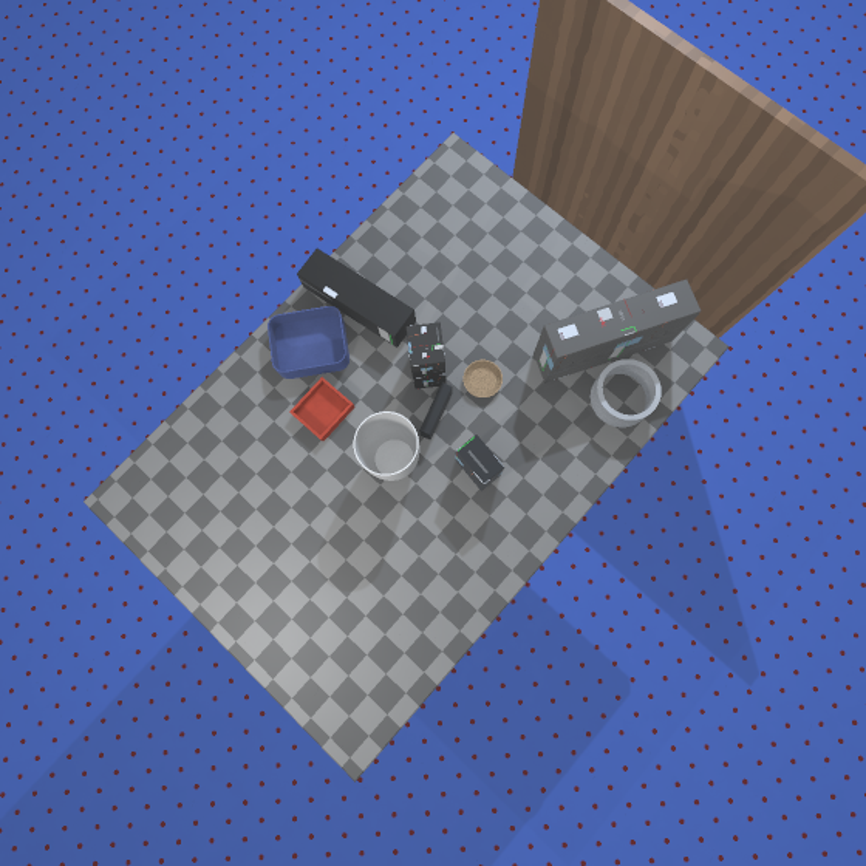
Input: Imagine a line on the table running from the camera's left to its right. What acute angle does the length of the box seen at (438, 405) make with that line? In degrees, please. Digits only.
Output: 65
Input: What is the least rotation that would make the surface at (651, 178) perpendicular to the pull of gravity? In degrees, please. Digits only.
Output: 90
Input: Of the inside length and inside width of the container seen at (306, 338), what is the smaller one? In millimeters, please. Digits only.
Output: 89
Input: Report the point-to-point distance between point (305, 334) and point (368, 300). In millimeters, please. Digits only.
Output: 120
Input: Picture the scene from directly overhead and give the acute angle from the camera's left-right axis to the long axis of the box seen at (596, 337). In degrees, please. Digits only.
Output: 18
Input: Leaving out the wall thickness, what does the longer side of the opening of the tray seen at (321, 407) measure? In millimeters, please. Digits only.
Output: 64
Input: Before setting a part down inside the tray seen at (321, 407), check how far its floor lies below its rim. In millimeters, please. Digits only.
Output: 15
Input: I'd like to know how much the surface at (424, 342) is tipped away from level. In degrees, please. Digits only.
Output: 0
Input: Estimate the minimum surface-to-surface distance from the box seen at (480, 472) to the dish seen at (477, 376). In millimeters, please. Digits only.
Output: 71
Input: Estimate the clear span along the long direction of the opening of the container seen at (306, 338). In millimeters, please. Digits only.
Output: 109
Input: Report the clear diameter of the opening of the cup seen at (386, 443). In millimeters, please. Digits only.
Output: 82
